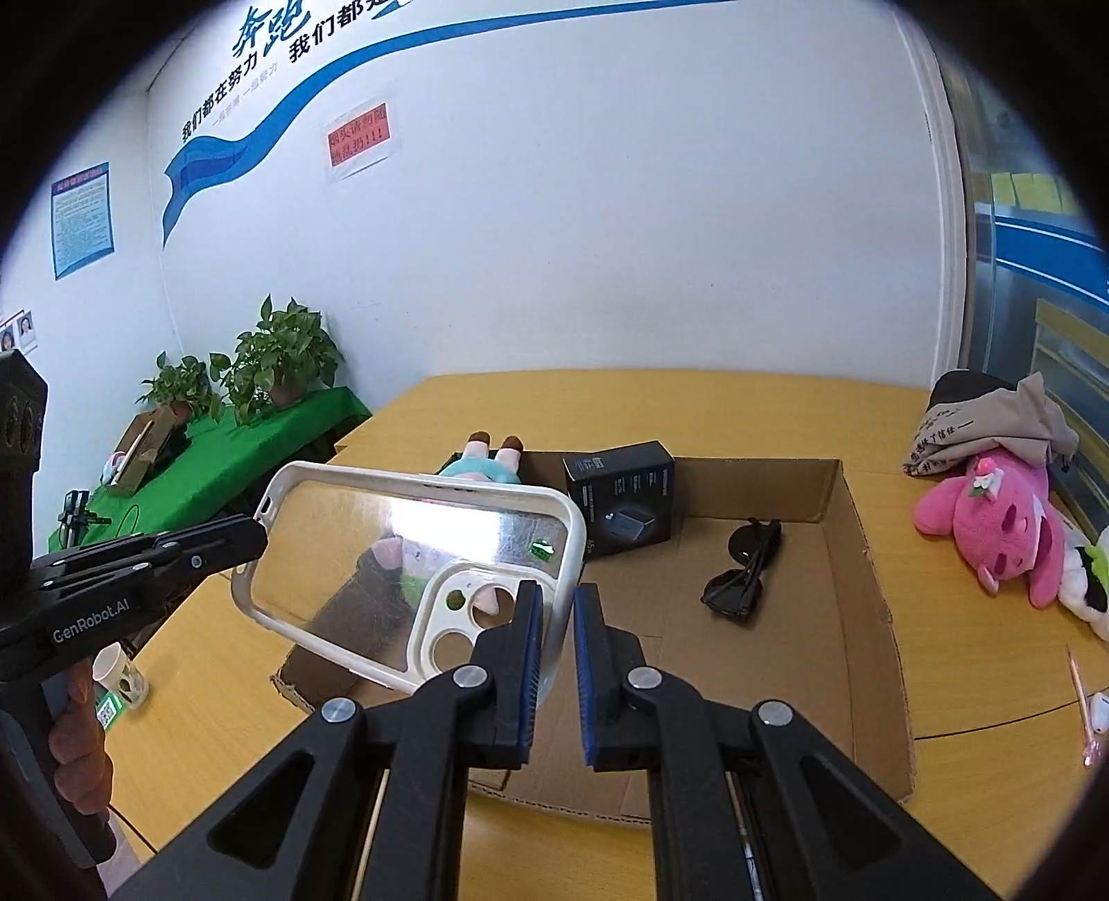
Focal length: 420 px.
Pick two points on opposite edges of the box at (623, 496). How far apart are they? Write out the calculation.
Physical size ≈ 10.2 cm
Edge pixels: (616, 448), (632, 548)
Size in pixels = √((632 − 616)² + (548 − 448)²) = 101 px
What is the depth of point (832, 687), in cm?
24.9
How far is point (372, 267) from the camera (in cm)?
95.9
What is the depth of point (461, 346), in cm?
102.2
